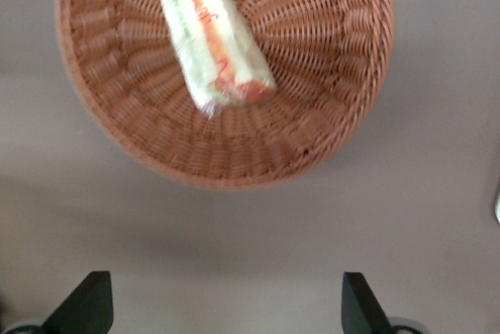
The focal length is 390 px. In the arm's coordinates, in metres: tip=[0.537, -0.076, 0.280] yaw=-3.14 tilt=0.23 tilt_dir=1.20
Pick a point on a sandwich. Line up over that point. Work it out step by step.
Sandwich: at (210, 30)
Spot straight below the gripper: (267, 107)
Error right in the image: about -0.038 m
Error up in the image: about 0.084 m
Image right, in the arm's axes = (cos(yaw), sin(yaw)) = (cos(-3.14), sin(-3.14)) = (-1.000, -0.002)
Image up, in the arm's axes = (-sin(yaw), cos(yaw)) = (0.002, -1.000)
Move = error right * image right + error up * image up = -0.038 * (-1.000, -0.002) + 0.084 * (0.002, -1.000) = (0.038, -0.084) m
New position = tip + move = (0.537, -0.076) + (0.038, -0.084) = (0.575, -0.160) m
Length of the move = sqrt(0.038^2 + (-0.084)^2) = 0.092 m
Lined up to begin with (within 0.02 m)? 0.092 >= 0.02, so no
